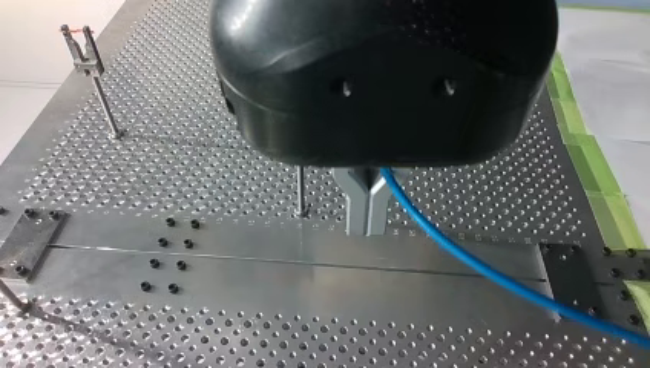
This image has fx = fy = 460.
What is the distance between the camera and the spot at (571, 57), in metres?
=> approx. 0.859 m
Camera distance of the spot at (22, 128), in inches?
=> approx. 66.9 in
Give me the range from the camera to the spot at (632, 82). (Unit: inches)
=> approx. 32.0 in
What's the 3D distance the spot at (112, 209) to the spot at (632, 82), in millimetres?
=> approx. 857 mm
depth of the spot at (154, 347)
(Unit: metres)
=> approx. 0.467 m
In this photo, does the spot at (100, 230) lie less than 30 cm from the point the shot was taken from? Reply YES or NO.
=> NO
